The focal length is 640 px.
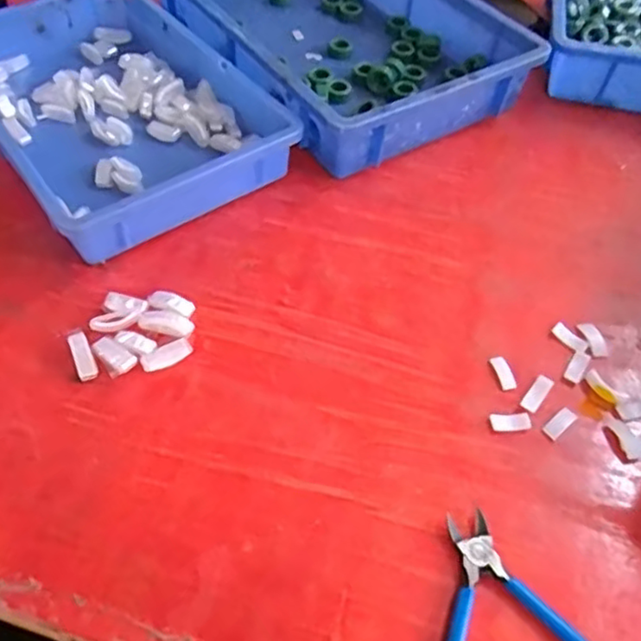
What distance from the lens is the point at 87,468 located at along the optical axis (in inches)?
17.72

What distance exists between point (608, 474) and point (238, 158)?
1.289 feet

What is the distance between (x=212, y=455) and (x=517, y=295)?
30.0cm

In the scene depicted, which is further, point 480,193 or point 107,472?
point 480,193

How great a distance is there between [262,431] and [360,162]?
0.308 m

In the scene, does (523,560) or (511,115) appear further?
(511,115)

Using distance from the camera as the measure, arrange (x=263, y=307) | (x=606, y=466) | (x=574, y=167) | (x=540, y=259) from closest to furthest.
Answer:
(x=606, y=466)
(x=263, y=307)
(x=540, y=259)
(x=574, y=167)

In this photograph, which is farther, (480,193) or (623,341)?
(480,193)

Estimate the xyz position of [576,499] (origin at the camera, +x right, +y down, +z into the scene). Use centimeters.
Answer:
(18.1, 12.7, 46.0)

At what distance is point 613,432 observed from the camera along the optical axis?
0.488m

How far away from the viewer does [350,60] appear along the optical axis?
0.783 meters

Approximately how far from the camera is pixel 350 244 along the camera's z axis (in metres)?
0.603

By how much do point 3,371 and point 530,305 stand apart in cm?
43.8

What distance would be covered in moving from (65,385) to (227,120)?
0.329 meters

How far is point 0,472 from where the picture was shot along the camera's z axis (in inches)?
17.56

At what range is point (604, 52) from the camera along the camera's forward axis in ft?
2.291

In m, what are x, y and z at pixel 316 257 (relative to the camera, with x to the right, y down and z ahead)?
(-0.004, -0.059, 0.587)

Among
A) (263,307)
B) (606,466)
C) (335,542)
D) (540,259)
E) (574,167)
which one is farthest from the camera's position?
(574,167)

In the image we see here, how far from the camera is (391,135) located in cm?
64.1

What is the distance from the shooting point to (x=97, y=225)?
1.689 feet

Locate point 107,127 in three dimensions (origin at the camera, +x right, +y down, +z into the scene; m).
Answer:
(-0.222, -0.201, 0.659)

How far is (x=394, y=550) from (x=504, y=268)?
0.938 ft

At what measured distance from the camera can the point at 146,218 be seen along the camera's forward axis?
552 millimetres
